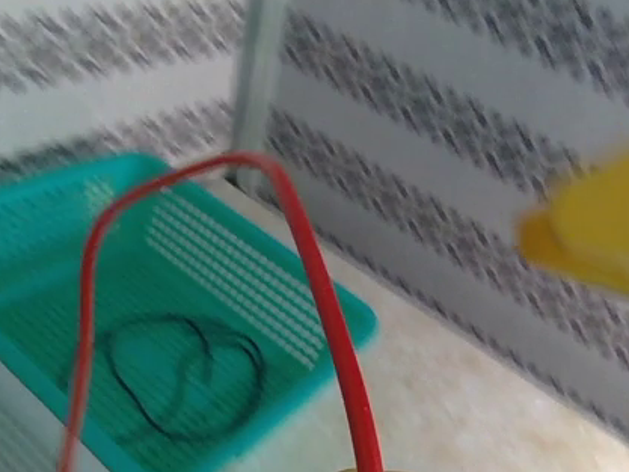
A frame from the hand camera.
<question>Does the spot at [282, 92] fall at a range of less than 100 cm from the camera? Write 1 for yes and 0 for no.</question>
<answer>1</answer>
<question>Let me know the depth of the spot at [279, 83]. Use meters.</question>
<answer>about 0.824 m</answer>
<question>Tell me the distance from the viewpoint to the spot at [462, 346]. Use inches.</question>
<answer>about 27.0 in</answer>
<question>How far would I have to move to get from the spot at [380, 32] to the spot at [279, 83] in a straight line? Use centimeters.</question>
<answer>about 17.5 cm</answer>
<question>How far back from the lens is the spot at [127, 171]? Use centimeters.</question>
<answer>about 66.5 cm</answer>
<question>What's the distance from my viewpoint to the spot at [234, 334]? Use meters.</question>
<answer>about 0.621 m</answer>
